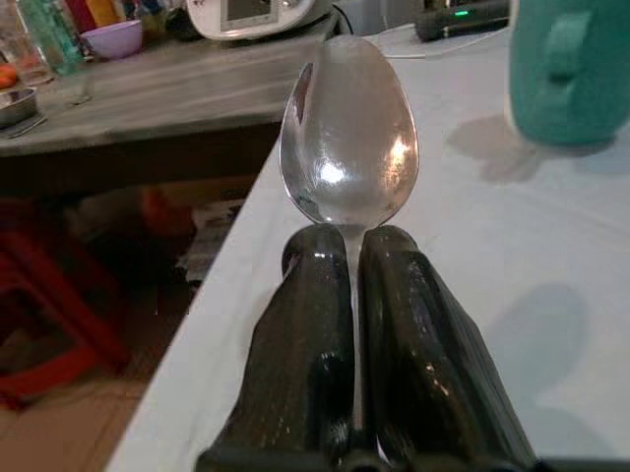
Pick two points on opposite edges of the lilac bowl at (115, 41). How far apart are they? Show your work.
Real size ≈ 11.5 cm
Edge pixels: (92, 47), (141, 35)
Apparent size = √((141 - 92)² + (47 - 35)²) = 50 px
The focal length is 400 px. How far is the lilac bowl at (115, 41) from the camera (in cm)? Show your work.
Distance from the camera = focal length · real size / apparent size = 400 · 11.5 / 50 = 92.0 cm
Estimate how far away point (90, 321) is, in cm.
101.8
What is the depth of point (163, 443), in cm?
14.7
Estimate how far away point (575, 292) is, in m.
0.17
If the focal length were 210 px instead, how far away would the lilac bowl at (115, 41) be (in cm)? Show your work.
Distance from the camera = focal length · real size / apparent size = 210 · 11.5 / 50 = 48.3 cm
